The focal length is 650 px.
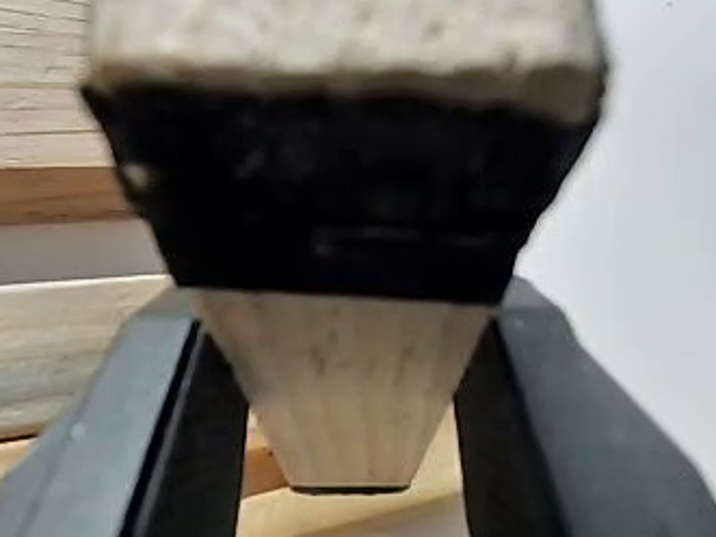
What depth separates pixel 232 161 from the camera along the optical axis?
5.3cm

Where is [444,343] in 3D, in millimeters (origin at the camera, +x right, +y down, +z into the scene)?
(9, 8, 71)

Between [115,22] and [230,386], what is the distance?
45 mm

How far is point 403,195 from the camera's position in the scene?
0.06 m

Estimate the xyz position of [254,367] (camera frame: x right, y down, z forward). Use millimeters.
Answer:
(-12, 11, 77)

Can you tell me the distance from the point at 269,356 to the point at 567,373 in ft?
0.11

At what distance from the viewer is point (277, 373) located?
3.07 inches

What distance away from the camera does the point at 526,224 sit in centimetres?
5.7

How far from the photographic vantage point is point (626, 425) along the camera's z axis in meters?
0.06

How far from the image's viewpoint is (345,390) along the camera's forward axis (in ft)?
0.27

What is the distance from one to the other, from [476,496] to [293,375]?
26mm

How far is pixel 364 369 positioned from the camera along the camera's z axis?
7.7 centimetres

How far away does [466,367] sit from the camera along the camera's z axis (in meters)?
0.08

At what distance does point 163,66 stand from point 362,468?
0.08 meters

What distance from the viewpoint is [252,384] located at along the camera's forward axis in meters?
0.08

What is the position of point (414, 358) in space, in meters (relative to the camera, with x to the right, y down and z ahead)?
(0.006, 0.010, 0.074)
